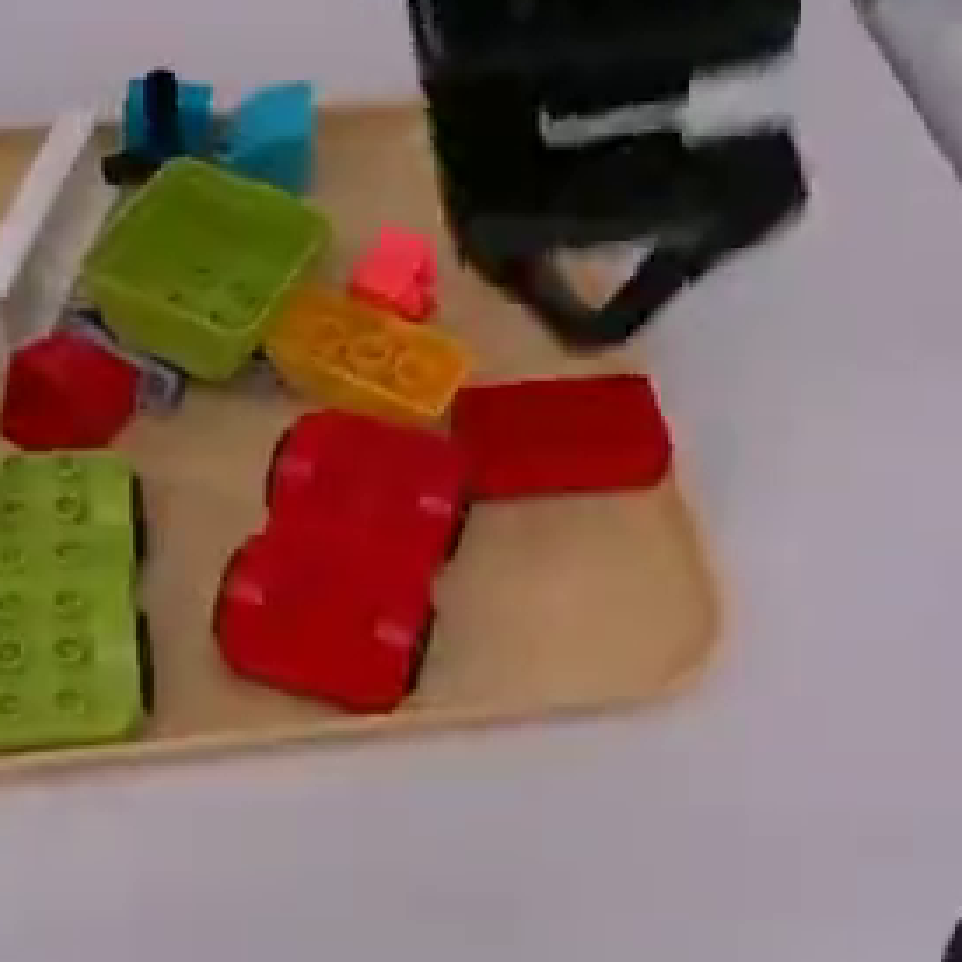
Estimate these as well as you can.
width check, the red block at column 582, row 432 vs 0.59 inches: is it wider
Answer: Yes
narrower than 5.6 inches, the red car at column 316, row 617?
Answer: Yes
Longest visible extent of the red block at column 582, row 432 in inches? Don't use digits.
Answer: Three inches
the depth at the red car at column 316, row 617 in inches? Don't use digits.
Answer: Fifteen inches
how far apart the wooden tray at column 582, row 599 and the green car at column 36, row 662
I need it in inches. Don't use digits.
Answer: Seven inches
